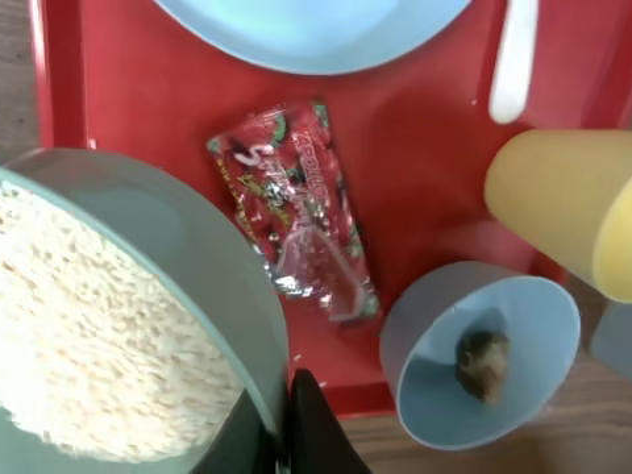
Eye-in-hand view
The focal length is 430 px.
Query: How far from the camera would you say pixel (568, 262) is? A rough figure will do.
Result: 20 cm
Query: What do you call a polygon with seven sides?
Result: A polygon with seven sides is called a heptagon.
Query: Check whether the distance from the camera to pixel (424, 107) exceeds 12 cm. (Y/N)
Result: Y
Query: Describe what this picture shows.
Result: A wrist camera looks down at a red tray on a wooden surface, with a bowl of white grains, a shiny packet, cups and part of a blue dish around it.
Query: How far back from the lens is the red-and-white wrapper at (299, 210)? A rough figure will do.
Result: 21 cm
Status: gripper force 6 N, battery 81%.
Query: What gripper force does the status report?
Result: 6 N
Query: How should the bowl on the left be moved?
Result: Keep it level so nothing spills.
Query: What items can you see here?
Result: Bowl of white grains, red tray, shiny red packet, blue dish, yellow cup, light blue cup, white utensil handle, black gripper tips
